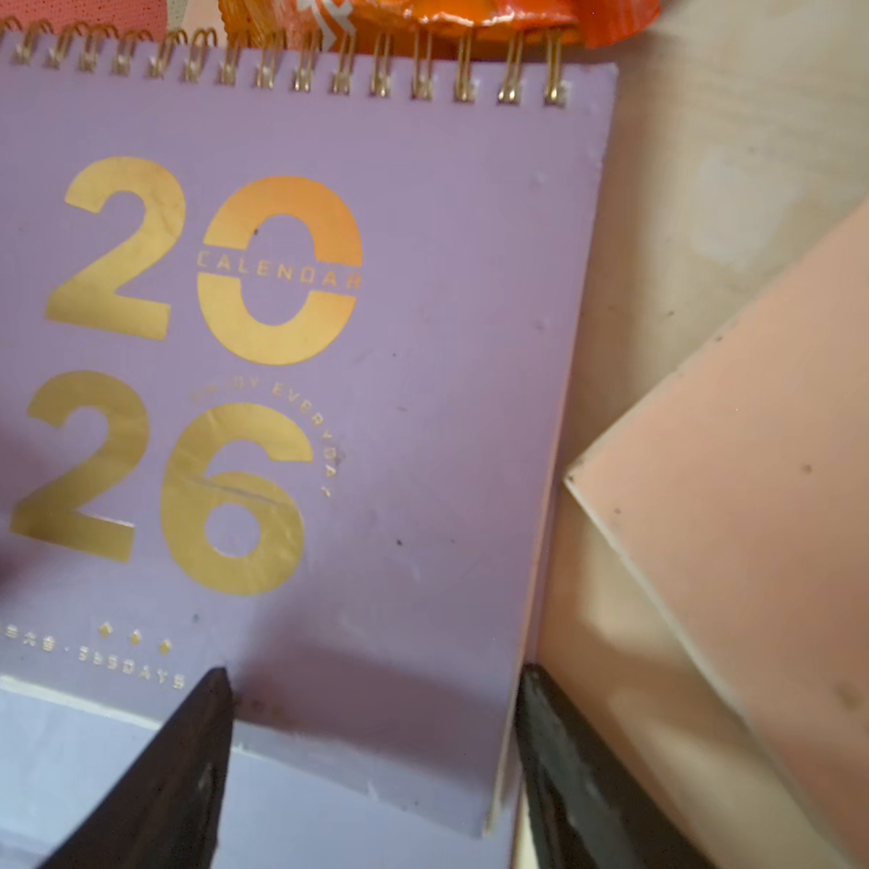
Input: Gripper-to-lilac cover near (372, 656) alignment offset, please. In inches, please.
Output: 0.0 inches right and 0.3 inches up.
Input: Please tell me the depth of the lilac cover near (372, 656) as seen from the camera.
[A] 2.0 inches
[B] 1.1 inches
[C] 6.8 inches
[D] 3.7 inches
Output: [D]
